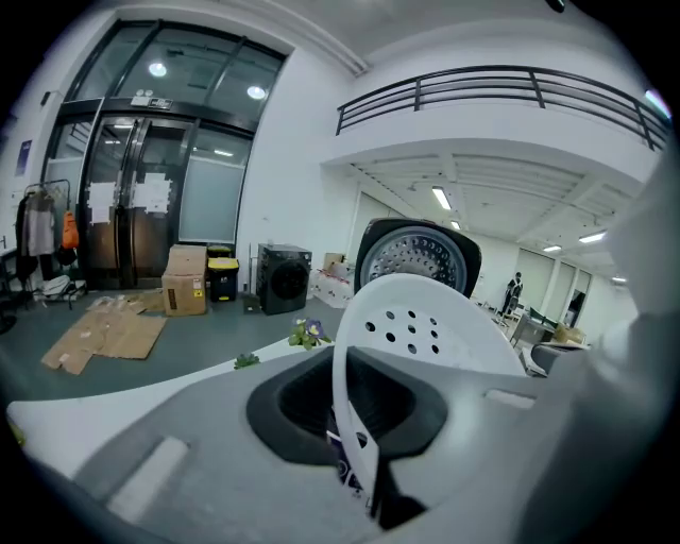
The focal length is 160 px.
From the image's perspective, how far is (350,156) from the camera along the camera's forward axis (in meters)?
2.12

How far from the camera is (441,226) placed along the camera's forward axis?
0.27 m

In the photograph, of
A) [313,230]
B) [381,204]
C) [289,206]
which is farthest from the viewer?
[381,204]

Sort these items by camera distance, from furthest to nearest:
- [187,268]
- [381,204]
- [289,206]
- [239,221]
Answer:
[381,204], [289,206], [239,221], [187,268]

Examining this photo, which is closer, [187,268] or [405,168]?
[187,268]

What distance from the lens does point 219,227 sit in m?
2.10

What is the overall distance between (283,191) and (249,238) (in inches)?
35.24

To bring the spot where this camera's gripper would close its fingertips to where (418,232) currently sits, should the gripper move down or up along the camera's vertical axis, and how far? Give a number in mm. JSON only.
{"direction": "up", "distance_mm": 130}

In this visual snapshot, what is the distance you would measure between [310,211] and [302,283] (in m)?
1.36

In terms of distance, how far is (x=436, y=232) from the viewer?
28.0 centimetres

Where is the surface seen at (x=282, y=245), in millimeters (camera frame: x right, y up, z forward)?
(-747, 340, 2126)

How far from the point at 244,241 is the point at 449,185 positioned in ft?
12.19

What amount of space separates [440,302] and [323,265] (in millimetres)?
3174

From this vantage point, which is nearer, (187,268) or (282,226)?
(187,268)

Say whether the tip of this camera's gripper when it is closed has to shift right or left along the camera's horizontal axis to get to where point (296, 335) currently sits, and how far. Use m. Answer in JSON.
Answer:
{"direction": "left", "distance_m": 0.120}

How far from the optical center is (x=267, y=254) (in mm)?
1768

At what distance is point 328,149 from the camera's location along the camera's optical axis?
235.7cm

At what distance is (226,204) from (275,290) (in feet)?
5.15

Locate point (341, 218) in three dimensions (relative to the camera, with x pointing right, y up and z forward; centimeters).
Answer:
(11.0, 109.2, 323.6)

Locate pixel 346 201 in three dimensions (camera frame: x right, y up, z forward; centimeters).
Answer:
(22.2, 145.1, 318.0)

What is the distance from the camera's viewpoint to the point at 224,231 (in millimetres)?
2166

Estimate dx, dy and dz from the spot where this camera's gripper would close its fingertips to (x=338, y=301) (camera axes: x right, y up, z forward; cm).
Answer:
(2.6, -44.9, 247.3)

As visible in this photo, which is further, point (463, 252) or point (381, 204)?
point (381, 204)

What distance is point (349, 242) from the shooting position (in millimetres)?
3591

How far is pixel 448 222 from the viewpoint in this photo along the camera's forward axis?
467.5 centimetres

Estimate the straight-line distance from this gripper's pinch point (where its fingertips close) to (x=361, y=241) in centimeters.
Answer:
25.3

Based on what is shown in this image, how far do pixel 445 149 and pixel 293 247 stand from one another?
226.7 cm
